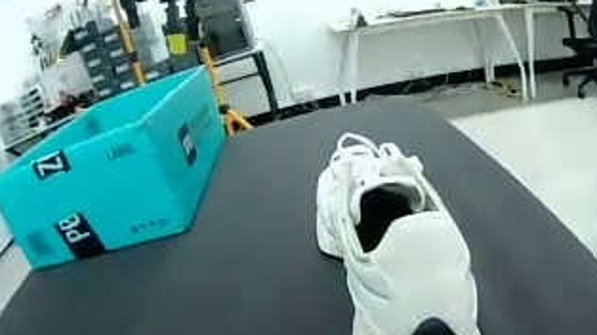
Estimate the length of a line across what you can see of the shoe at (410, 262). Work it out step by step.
Real size ≈ 6.9 cm
Opposite edges: (348, 279), (466, 248)
Apparent size = √((466 − 348)² + (279 − 248)²) = 122 px
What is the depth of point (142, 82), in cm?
254.4
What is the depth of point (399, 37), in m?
3.032
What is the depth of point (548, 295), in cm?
27.0
